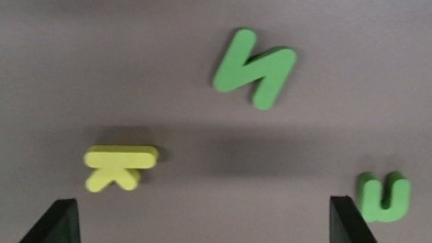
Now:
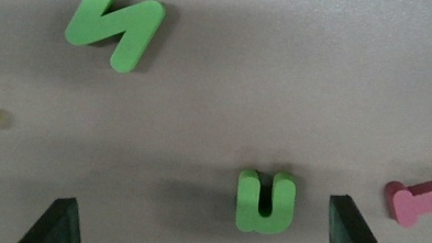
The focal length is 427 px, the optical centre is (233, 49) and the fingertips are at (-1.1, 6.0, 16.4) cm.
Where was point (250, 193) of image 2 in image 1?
[373, 192]
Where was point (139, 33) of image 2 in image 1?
[276, 77]
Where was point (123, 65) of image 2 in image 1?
[264, 104]
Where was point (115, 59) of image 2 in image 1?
[257, 100]
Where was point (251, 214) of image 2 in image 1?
[374, 208]
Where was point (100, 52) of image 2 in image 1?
[241, 93]
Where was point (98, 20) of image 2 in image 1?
[241, 69]
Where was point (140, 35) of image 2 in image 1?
[276, 78]
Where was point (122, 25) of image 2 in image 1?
[262, 72]
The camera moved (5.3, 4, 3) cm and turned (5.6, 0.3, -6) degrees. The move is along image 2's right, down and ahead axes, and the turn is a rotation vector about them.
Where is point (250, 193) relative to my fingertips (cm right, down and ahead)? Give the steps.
Same point in image 1: (373, 192)
Lens distortion: small
Corrected for the turn = (373, 192) rotated by (-5.6, -0.3, 6) degrees = (358, 254)
Shift in x = 358 - 250 = 108 px
Pixels from centre = 358 - 233 = 125 px
Depth = (focal length * move right - pixels from centre * move ahead) / shift = (427 * 5.3 - 125 * 3) / 108 = (2263.1 - 375) / 108 = 1888.1 / 108 = 17.5 cm
Right of the camera = (x - centre x) * depth / focal length = (250 - 233) * 17.5 / 427 = 0.7 cm
Down from the camera = (y - centre y) * depth / focal length = (193 - 49) * 17.5 / 427 = 5.9 cm
Offset = (right, down, depth) - fingertips = (0.7, 5.9, 17.5) - (-1.1, 6.0, 16.4) = (1.8, -0.1, 1.1) cm
Would closing now pinch that exact spot? maybe
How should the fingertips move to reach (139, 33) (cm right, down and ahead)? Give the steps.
Same point in image 1: (276, 77)
Lens distortion: small
Corrected for the turn = (276, 77) rotated by (-5.6, -0.3, 6) degrees = (269, 124)
Shift in x = 269 - 139 = 130 px
Pixels from centre = 269 - 233 = 36 px
Depth = (focal length * move right - pixels from centre * move ahead) / shift = (427 * 5.3 - 36 * 3) / 130 = (2263.1 - 108) / 130 = 2155.1 / 130 = 16.6 cm
Right of the camera = (x - centre x) * depth / focal length = (139 - 233) * 16.6 / 427 = -3.7 cm
Down from the camera = (y - centre y) * depth / focal length = (33 - 49) * 16.6 / 427 = -0.6 cm
Offset = (right, down, depth) - fingertips = (-3.7, -0.6, 16.6) - (-1.1, 6.0, 16.4) = (-2.6, -6.6, 0.2) cm
Would closing now pinch that exact spot? no
